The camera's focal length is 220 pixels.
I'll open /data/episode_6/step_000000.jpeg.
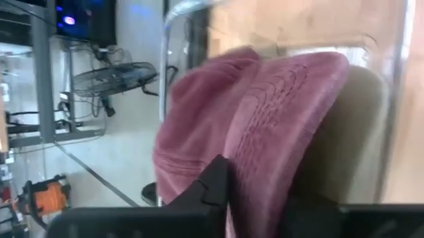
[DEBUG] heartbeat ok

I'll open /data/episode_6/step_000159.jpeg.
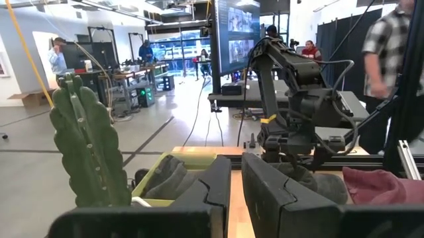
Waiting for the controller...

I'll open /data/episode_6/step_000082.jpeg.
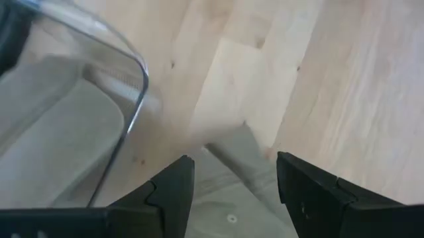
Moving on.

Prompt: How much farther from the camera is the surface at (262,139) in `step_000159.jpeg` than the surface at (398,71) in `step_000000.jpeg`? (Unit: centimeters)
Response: 51 centimeters

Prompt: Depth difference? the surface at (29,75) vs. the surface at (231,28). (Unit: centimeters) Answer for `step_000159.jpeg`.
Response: 406 centimeters

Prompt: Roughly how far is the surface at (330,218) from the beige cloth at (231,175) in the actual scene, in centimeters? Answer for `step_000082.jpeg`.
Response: 13 centimeters

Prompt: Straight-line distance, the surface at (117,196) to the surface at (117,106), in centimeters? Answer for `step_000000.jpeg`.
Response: 103 centimeters

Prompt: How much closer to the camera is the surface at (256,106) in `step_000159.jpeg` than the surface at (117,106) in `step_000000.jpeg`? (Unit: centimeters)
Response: 105 centimeters

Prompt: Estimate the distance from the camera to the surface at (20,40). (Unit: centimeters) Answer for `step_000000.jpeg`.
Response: 203 centimeters

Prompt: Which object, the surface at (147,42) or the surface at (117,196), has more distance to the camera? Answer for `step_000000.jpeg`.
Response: The surface at (117,196)

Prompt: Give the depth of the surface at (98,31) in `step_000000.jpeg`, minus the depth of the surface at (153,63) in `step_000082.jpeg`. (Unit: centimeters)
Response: 178 centimeters

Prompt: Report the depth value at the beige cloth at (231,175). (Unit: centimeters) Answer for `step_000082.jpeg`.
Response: 19 centimeters

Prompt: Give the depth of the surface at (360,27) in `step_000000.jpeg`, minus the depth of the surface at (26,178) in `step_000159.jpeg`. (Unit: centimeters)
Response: -220 centimeters

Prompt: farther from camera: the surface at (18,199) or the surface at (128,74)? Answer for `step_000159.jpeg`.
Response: The surface at (128,74)

